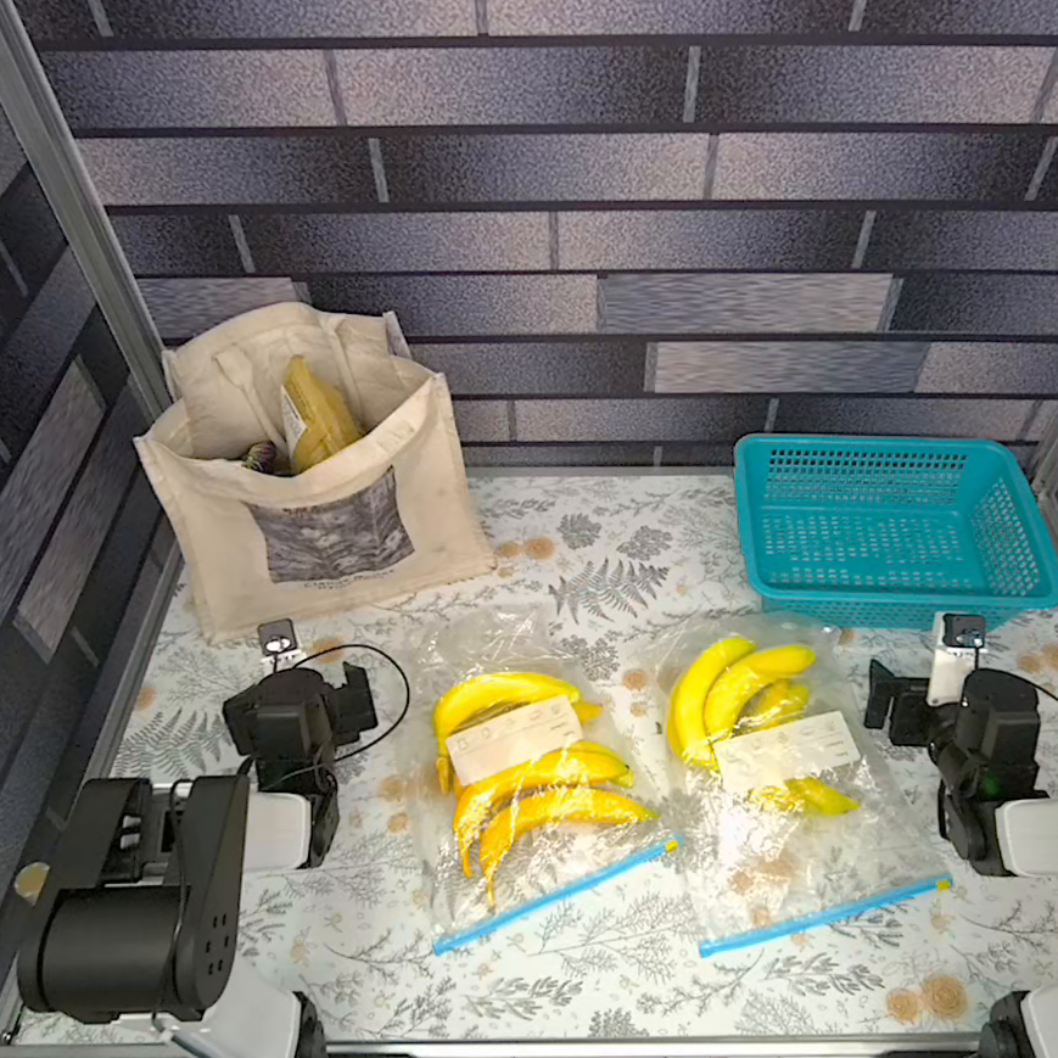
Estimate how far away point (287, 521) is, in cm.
89.9
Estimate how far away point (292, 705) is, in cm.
73.5
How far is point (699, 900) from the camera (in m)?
0.866
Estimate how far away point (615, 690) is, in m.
1.016
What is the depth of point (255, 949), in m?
0.838
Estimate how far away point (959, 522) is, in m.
1.168
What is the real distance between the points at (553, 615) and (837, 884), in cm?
43.7
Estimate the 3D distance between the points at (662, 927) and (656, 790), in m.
0.138
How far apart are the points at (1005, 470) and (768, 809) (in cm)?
55.3
